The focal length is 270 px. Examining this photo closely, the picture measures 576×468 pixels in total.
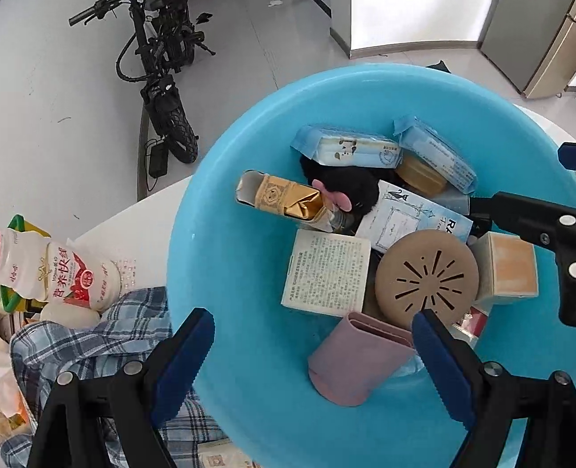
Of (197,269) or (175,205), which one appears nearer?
(197,269)

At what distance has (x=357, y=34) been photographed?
111.1 centimetres

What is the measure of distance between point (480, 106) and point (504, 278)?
13.0cm

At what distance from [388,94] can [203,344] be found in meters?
0.197

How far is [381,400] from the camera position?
0.170m

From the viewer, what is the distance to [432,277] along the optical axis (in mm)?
165

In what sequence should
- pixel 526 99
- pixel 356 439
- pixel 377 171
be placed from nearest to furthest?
pixel 356 439, pixel 377 171, pixel 526 99

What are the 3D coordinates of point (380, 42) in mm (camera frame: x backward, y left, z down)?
(-1173, -479, -1063)

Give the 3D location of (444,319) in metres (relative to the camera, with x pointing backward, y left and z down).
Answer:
(-0.158, -0.106, 0.059)

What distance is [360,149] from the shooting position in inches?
6.93

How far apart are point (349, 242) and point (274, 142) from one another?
8.3 cm

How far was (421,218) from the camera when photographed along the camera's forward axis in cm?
18.1

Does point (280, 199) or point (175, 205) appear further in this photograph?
point (175, 205)

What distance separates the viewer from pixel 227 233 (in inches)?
6.54

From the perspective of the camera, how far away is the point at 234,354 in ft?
0.498

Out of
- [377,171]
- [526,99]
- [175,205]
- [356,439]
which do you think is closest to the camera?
[356,439]

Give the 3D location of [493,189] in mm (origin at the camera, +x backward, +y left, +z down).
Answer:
(-183, -174, -39)

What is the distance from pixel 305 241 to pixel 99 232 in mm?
269

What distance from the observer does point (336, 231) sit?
0.183 meters

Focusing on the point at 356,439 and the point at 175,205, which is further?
the point at 175,205

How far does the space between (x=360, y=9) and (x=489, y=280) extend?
4.610 ft

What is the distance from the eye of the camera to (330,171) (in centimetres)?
18.0

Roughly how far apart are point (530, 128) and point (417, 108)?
94 millimetres
